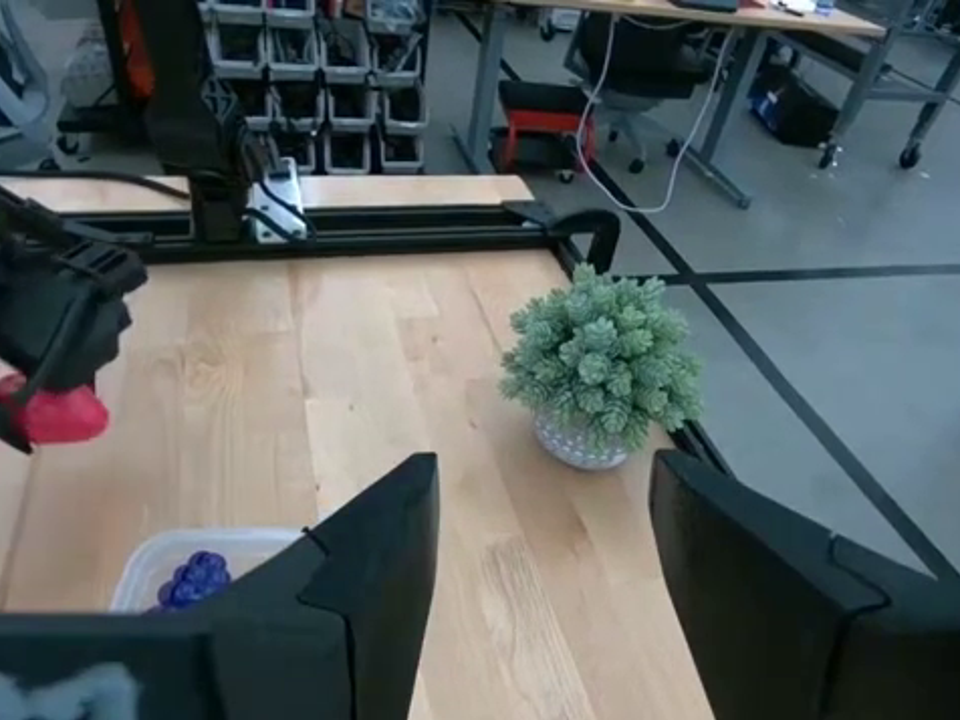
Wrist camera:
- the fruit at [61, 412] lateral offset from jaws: left: 10.0 inches
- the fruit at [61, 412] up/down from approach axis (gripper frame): down: 4.0 inches
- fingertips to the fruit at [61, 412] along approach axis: 9.7 inches
